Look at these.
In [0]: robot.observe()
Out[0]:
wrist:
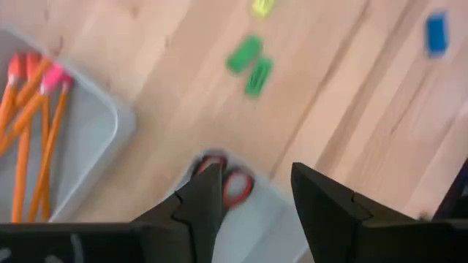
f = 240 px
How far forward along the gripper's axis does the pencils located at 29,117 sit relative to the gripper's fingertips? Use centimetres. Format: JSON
{"result_cm": 13.0}

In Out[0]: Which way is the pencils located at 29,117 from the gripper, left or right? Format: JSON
{"result": "left"}

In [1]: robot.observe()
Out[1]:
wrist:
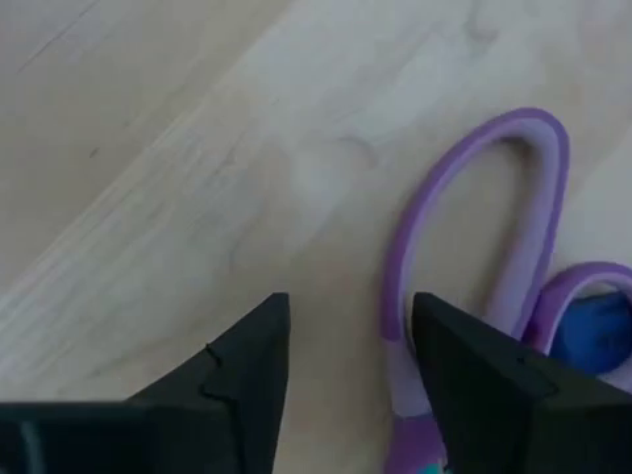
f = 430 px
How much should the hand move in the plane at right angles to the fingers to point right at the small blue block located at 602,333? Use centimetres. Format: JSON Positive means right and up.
{"right_cm": 6.4, "up_cm": -0.4}

